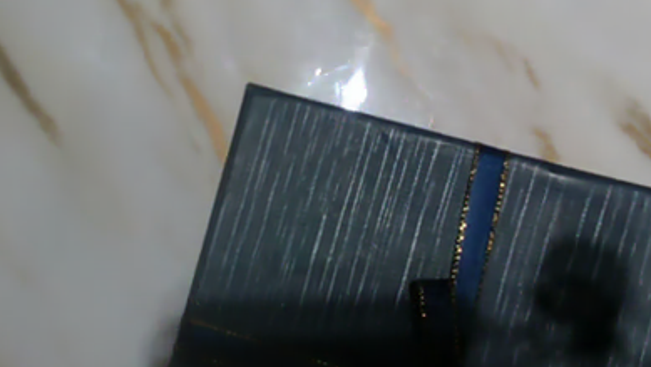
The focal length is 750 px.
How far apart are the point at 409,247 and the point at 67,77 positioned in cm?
19.5

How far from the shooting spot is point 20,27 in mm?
317

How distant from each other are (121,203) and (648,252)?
0.690ft

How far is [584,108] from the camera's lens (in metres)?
0.328

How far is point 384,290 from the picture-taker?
18.1 centimetres

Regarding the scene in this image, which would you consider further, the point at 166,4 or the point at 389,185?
the point at 166,4

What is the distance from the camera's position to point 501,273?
7.13 inches

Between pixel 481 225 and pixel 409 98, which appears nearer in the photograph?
pixel 481 225

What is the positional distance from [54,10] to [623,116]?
24.4cm

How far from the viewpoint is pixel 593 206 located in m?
0.181

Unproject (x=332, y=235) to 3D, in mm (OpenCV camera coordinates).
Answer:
(2, 13, 182)

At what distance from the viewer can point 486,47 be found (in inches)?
12.87

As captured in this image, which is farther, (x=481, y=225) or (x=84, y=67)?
(x=84, y=67)

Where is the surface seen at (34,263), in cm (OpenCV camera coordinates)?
(-12.0, 3.3, 31.2)

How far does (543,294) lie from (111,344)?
197 millimetres

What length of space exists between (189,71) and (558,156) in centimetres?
16.1

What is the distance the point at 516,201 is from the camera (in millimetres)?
182

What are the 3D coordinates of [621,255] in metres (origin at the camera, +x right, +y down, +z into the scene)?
(0.070, 0.017, 0.181)

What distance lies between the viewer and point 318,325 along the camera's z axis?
0.181m

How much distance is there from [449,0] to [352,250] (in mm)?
179

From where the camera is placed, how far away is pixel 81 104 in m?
0.316
